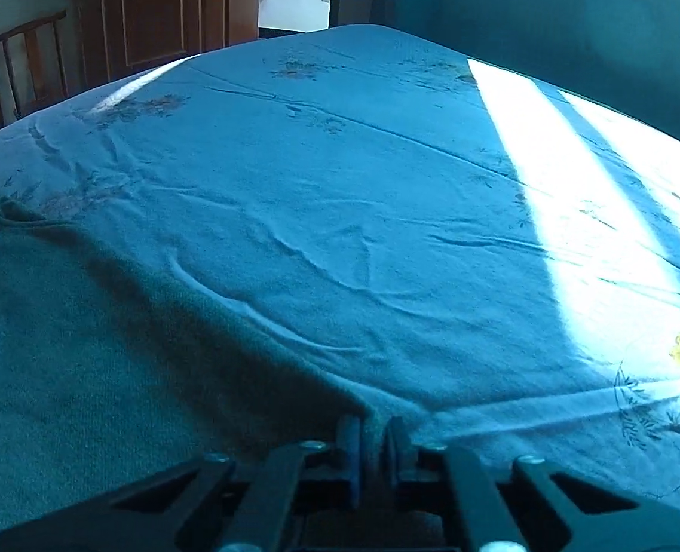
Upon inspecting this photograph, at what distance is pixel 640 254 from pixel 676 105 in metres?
1.022

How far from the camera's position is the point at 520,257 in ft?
0.980

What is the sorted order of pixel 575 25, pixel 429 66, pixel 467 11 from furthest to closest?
pixel 467 11 > pixel 575 25 > pixel 429 66

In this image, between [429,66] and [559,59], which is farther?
[559,59]

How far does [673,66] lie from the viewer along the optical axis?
88.2cm

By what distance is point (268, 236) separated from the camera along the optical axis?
11.89 inches

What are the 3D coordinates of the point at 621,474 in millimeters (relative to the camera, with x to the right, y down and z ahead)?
(130, 90, 161)

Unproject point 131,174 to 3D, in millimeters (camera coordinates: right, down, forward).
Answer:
(-201, -101, 390)

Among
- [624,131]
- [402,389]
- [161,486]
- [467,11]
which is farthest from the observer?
[467,11]

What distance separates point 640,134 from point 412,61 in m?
0.454

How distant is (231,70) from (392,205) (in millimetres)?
481

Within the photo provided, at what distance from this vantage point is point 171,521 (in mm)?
61

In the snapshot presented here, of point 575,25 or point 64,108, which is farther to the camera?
point 575,25

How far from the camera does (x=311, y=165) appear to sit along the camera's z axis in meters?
0.398

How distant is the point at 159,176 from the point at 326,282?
224mm

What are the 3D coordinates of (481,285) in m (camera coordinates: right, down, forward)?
(0.089, 0.005, 0.272)

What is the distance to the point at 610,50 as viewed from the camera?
0.987 metres

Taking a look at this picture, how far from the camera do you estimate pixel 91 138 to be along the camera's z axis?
0.465 m

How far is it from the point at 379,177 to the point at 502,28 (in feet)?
3.745

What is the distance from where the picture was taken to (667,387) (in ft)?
0.673

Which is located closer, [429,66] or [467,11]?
[429,66]

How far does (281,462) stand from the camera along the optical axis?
0.285 ft

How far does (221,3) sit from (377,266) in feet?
7.441
